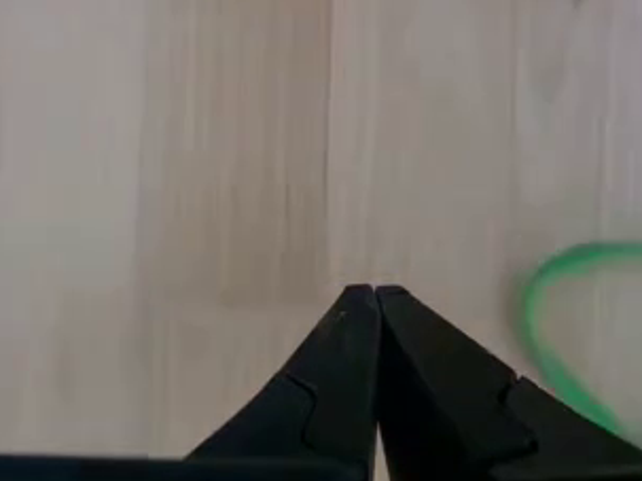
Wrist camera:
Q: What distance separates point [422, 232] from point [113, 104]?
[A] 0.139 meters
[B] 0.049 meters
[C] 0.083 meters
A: [C]
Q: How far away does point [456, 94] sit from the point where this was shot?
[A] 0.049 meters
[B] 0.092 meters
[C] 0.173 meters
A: [C]
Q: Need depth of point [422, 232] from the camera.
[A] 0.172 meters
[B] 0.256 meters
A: [A]
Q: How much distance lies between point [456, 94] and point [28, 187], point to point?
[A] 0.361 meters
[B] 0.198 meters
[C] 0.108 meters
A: [C]
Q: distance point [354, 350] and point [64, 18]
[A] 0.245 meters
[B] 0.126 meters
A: [B]
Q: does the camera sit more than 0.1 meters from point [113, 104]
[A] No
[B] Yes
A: [B]
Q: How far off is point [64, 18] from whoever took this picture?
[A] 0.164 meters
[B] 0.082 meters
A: [A]
